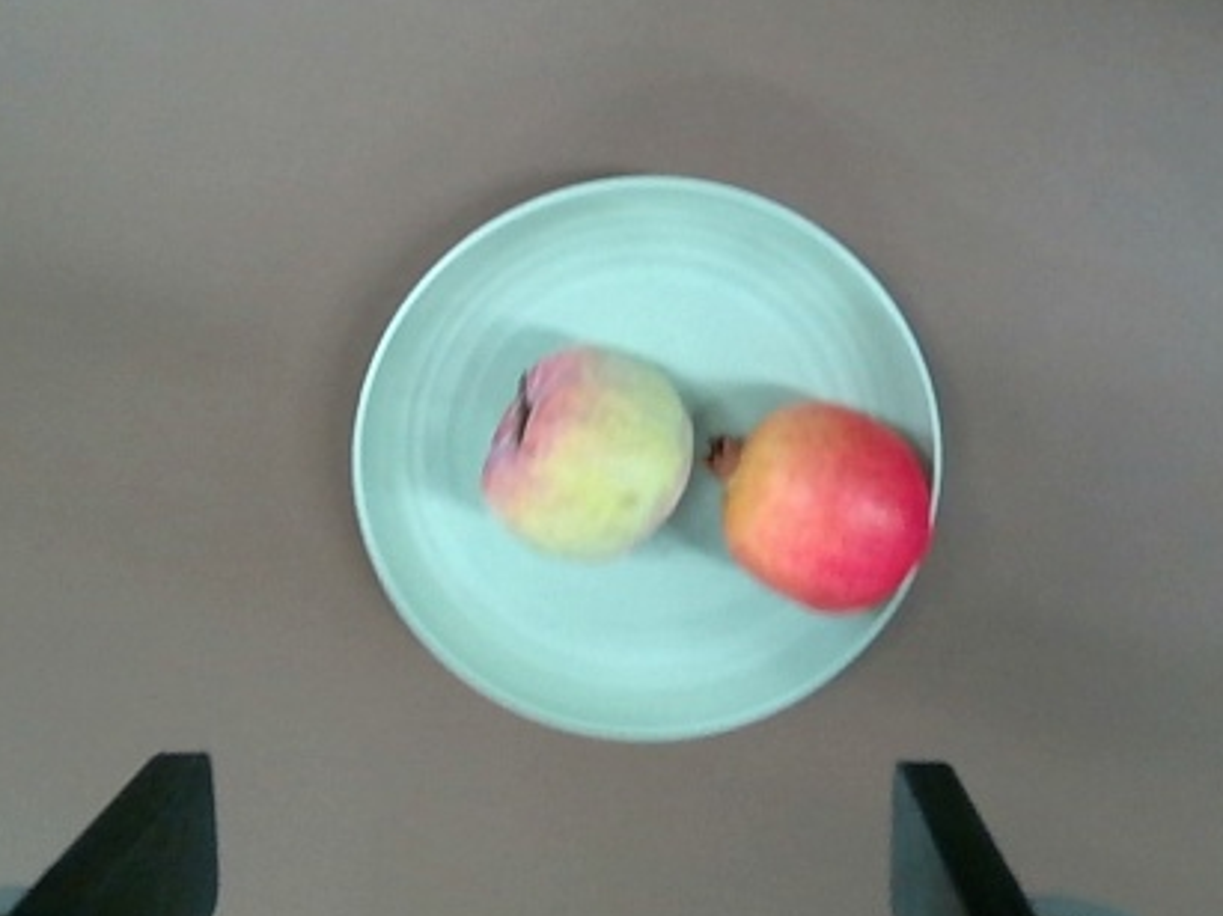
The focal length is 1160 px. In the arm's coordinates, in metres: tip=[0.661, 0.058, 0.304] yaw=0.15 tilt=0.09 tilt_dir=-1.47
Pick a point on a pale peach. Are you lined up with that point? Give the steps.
Pale peach: pixel (590, 453)
Spot straight below the gripper: (605, 403)
Offset right in the picture: about -0.005 m
Offset up in the picture: about -0.017 m
Picture right, in the arm's axes = (cos(yaw), sin(yaw)) = (cos(0.15), sin(0.15)) = (0.989, 0.149)
Picture up, in the arm's axes = (-sin(yaw), cos(yaw)) = (-0.149, 0.989)
Move = offset right * picture right + offset up * picture up = -0.005 * (0.989, 0.149) + (-0.017) * (-0.149, 0.989) = (-0.002, -0.018) m
Goal = tip + move = (0.661, 0.058) + (-0.002, -0.018) = (0.659, 0.040) m
Length of the move = sqrt((-0.002)^2 + (-0.018)^2) = 0.018 m
Lined up (within 0.02 m)? 0.018 < 0.02, so yes
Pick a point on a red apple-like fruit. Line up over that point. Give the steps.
Red apple-like fruit: pixel (828, 501)
Spot straight below the gripper: (605, 403)
Offset right in the picture: about 0.079 m
Offset up in the picture: about -0.038 m
Picture right, in the arm's axes = (cos(yaw), sin(yaw)) = (cos(0.15), sin(0.15)) = (0.989, 0.149)
Picture up, in the arm's axes = (-sin(yaw), cos(yaw)) = (-0.149, 0.989)
Move = offset right * picture right + offset up * picture up = 0.079 * (0.989, 0.149) + (-0.038) * (-0.149, 0.989) = (0.084, -0.026) m
Goal = tip + move = (0.661, 0.058) + (0.084, -0.026) = (0.745, 0.032) m
Length of the move = sqrt(0.084^2 + (-0.026)^2) = 0.088 m
Lined up before the move (within 0.02 m)? 0.088 >= 0.02, so no
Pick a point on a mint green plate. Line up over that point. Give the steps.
Mint green plate: pixel (635, 661)
Spot straight below the gripper: (605, 403)
Offset right in the picture: about 0.009 m
Offset up in the picture: about -0.123 m
Picture right, in the arm's axes = (cos(yaw), sin(yaw)) = (cos(0.15), sin(0.15)) = (0.989, 0.149)
Picture up, in the arm's axes = (-sin(yaw), cos(yaw)) = (-0.149, 0.989)
Move = offset right * picture right + offset up * picture up = 0.009 * (0.989, 0.149) + (-0.123) * (-0.149, 0.989) = (0.027, -0.120) m
Goal = tip + move = (0.661, 0.058) + (0.027, -0.120) = (0.688, -0.062) m
Length of the move = sqrt(0.027^2 + (-0.120)^2) = 0.123 m
Lined up before the move (within 0.02 m)? 0.123 >= 0.02, so no
